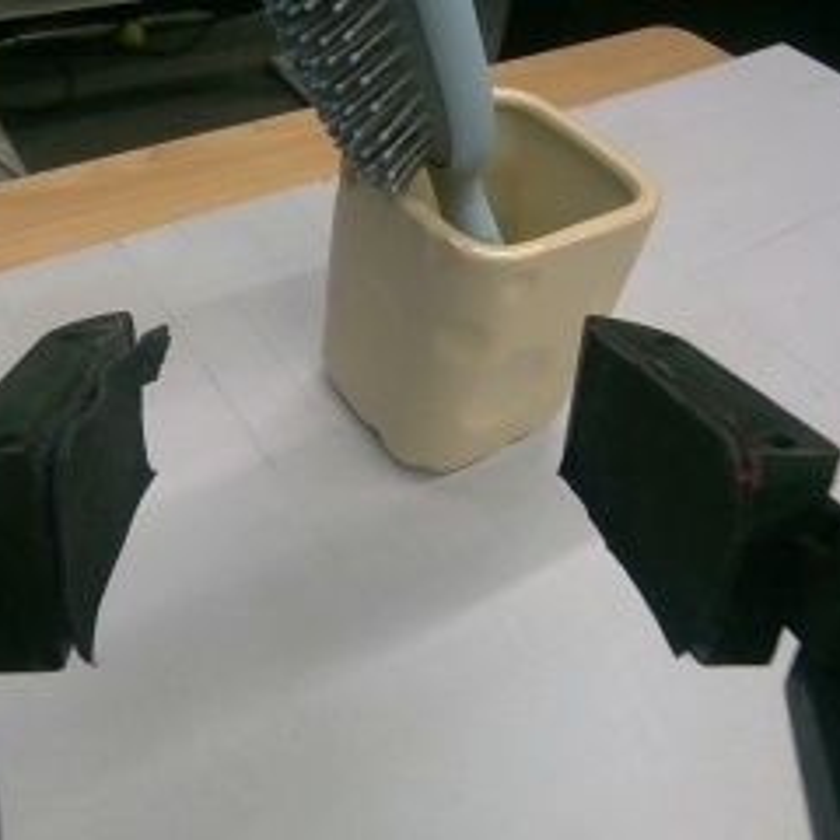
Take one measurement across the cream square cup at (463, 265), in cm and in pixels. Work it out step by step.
Actual size ≈ 13.1 cm
Opposite edges: (378, 437), (545, 102)
Size in pixels = sqrt((545 - 378)^2 + (437 - 102)^2) = 374 px
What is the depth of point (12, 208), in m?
0.41
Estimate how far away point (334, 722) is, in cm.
22.9
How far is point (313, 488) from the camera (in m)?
0.28
